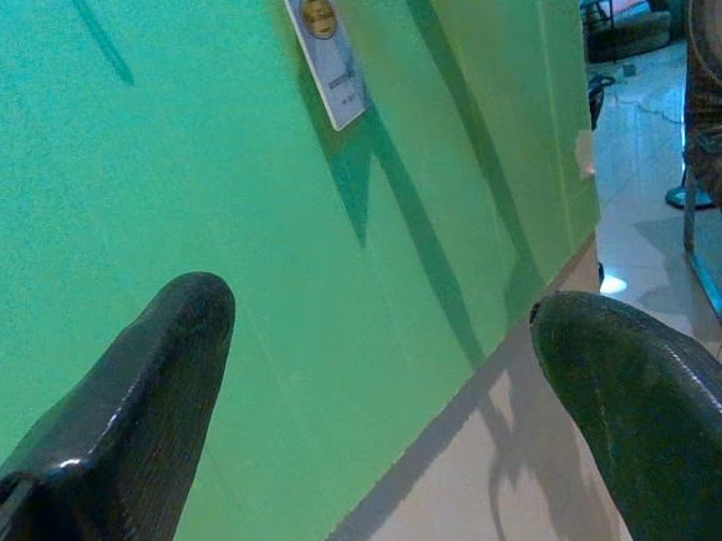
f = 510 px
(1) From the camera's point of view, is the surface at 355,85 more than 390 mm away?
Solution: no
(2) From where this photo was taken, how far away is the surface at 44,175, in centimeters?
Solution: ~16.1 cm
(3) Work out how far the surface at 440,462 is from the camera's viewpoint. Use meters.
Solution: ~0.360 m
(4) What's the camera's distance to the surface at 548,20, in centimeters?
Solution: ~40.2 cm
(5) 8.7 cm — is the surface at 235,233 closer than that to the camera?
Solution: no
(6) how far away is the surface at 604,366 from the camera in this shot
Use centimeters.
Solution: ~8.2 cm
